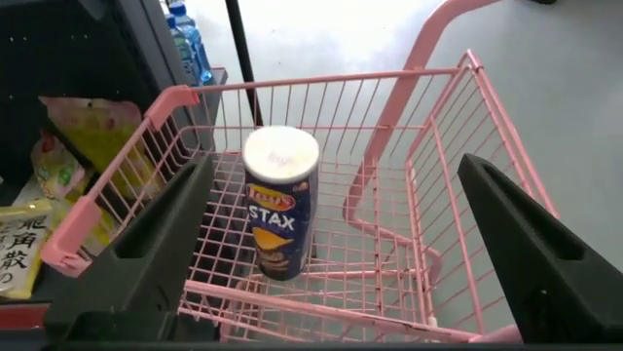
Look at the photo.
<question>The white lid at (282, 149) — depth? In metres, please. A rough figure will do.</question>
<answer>That's 0.25 metres.</answer>
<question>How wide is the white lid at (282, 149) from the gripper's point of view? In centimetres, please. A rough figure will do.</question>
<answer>It's about 6 centimetres across.</answer>
